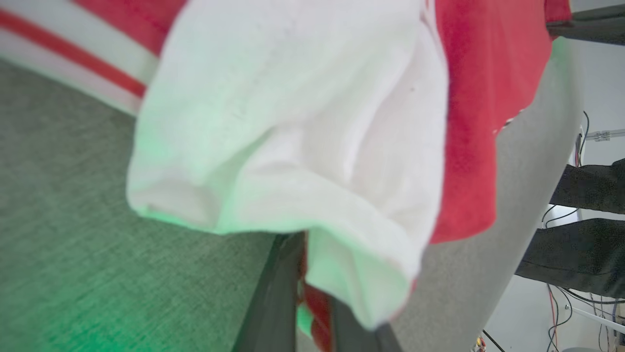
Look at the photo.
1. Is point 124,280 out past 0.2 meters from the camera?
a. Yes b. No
b.
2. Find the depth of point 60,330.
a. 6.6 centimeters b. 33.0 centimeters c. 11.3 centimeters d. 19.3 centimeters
a.
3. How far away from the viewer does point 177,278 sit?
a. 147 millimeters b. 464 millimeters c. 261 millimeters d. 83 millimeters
d.
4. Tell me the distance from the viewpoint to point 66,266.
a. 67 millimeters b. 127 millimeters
a.
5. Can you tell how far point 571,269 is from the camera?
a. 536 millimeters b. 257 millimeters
a.
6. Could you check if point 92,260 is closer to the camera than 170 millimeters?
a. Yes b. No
a.
